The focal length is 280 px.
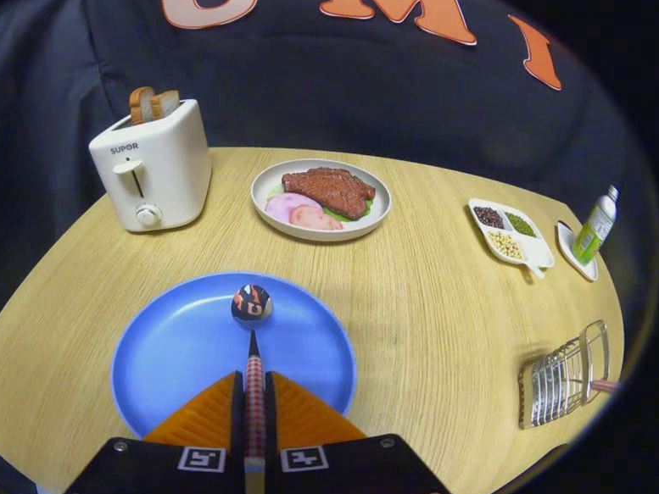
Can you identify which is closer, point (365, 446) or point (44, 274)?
point (365, 446)

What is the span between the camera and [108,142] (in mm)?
226

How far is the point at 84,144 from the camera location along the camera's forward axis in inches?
20.51

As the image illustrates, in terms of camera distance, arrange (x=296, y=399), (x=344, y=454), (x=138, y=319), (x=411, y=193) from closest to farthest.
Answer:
1. (x=344, y=454)
2. (x=296, y=399)
3. (x=138, y=319)
4. (x=411, y=193)

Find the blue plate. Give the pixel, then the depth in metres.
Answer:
(163, 351), 0.205 metres

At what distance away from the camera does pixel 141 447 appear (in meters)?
0.047

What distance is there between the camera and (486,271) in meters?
0.346

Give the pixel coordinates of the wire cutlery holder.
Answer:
(563, 376)

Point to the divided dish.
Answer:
(510, 232)

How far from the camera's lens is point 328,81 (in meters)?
0.558

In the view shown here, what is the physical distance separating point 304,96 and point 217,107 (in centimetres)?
24.4

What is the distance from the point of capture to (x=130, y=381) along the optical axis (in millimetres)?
169

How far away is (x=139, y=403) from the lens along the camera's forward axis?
0.159m

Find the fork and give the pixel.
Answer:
[605, 386]

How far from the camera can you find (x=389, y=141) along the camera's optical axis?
663 mm

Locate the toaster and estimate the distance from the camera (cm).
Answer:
[153, 169], 26.9 cm

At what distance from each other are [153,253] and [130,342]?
0.161 meters

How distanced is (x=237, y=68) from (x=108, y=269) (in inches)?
24.35

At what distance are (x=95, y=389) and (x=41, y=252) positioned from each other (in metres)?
0.775

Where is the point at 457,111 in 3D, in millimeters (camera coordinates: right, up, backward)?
(348, 378, -561)

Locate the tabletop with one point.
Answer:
[427, 299]

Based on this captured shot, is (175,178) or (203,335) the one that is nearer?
(203,335)

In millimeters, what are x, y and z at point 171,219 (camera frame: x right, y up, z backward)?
(-210, 47, -330)
